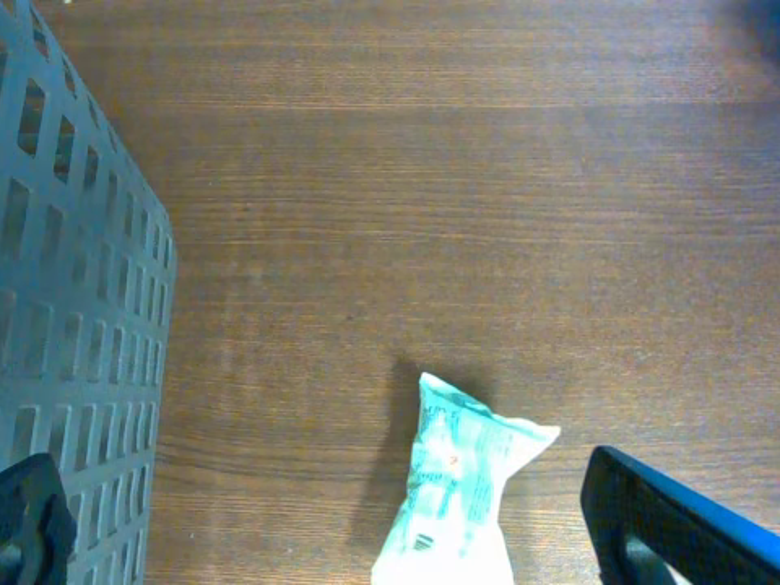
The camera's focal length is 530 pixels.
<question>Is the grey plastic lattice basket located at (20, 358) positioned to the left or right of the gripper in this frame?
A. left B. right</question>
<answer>A</answer>
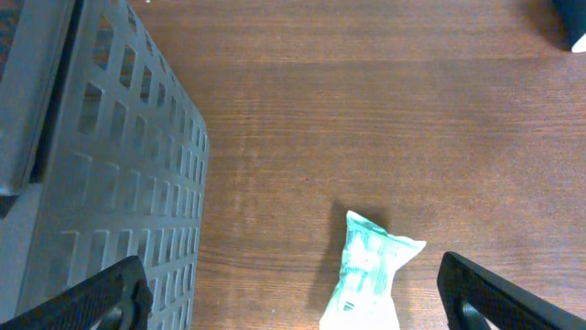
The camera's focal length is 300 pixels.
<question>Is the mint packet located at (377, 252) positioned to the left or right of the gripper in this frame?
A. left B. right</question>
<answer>B</answer>
